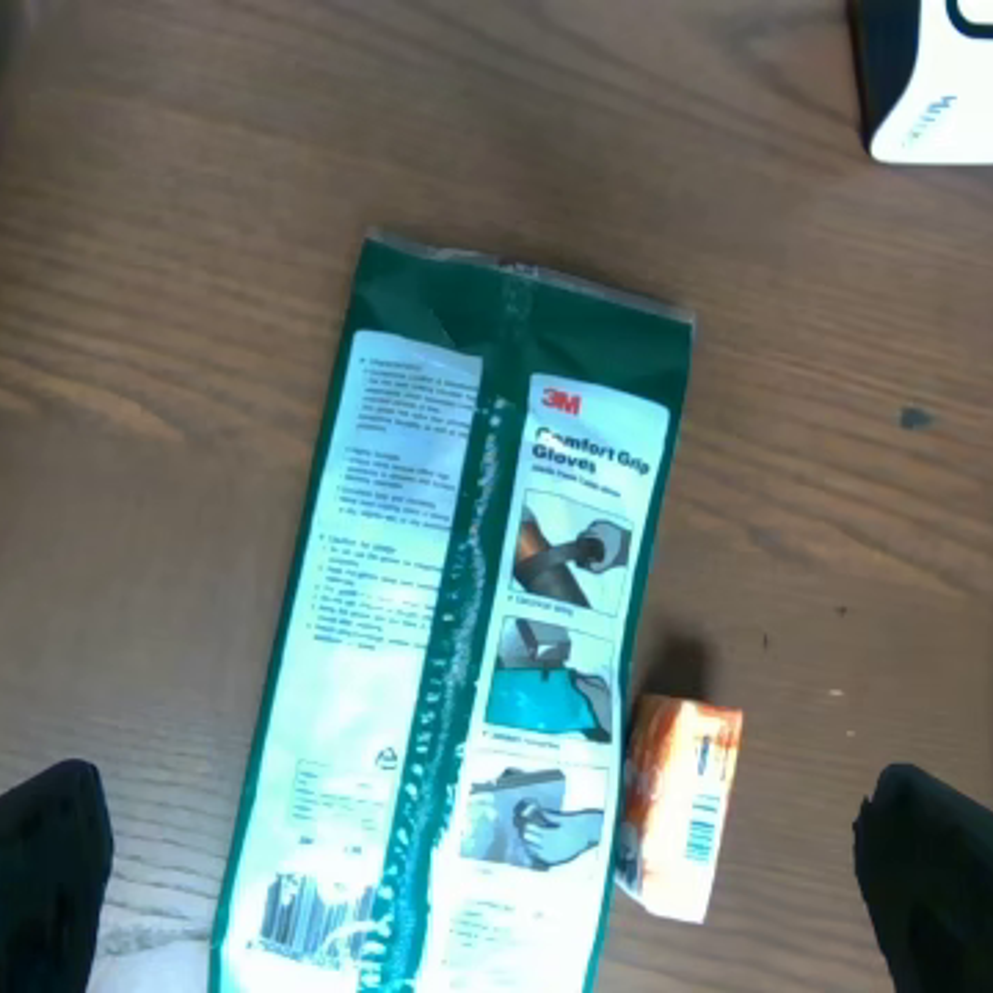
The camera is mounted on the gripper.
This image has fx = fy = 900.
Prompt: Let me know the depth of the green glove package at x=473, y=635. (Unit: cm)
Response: 32.0 centimetres

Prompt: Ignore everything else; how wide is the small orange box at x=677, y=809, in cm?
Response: 3.6 centimetres

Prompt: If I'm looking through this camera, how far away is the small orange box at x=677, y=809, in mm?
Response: 317 millimetres

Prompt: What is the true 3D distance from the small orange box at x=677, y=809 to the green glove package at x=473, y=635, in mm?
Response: 95 millimetres

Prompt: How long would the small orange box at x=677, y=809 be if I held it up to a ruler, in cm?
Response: 7.5 centimetres

